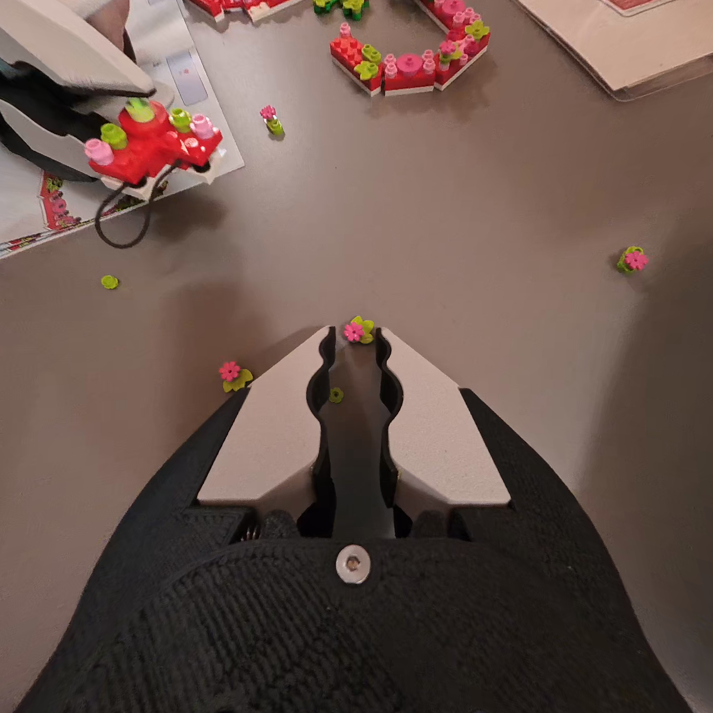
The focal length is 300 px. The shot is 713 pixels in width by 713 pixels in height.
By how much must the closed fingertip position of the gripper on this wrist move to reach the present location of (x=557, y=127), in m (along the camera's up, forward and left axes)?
(0.129, 0.033, -0.125)

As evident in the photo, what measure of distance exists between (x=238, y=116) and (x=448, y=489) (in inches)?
10.17

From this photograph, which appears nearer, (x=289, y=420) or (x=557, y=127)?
(x=289, y=420)

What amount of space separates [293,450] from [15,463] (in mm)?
173

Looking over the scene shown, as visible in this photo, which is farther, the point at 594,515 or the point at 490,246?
the point at 490,246

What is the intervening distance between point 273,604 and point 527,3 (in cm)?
36.4

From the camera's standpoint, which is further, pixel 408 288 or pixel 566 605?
pixel 408 288

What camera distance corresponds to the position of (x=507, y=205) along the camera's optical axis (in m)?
0.173

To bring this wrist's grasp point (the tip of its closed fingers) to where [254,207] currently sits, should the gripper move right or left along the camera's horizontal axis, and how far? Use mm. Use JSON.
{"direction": "left", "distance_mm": 62}

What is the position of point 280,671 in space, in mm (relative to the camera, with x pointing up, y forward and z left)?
(-42, 40, 10)

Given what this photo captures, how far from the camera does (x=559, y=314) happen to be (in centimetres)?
15.4

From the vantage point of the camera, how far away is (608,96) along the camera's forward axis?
7.49 inches

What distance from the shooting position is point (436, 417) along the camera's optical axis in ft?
0.276

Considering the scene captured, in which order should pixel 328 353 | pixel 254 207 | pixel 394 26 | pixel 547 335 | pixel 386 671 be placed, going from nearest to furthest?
1. pixel 386 671
2. pixel 328 353
3. pixel 547 335
4. pixel 254 207
5. pixel 394 26

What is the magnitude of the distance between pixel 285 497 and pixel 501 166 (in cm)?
21.2

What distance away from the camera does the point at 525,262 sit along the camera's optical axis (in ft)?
0.535

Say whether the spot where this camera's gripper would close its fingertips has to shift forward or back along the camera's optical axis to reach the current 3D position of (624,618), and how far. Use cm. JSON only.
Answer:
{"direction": "back", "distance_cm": 10.6}

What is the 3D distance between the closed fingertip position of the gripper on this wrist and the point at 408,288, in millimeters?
38

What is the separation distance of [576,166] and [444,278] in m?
0.109

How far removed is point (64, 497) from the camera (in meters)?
0.143

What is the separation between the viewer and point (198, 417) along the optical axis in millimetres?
150

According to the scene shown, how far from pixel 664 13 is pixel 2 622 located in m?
0.508

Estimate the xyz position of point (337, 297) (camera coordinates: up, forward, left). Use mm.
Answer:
(33, 164, 11)

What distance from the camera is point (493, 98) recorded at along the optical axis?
196 millimetres

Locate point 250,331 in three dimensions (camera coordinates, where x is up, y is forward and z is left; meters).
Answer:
(0.013, 0.162, 0.057)

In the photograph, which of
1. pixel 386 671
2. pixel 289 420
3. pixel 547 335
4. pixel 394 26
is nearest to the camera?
pixel 386 671

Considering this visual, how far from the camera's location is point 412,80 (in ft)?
0.633
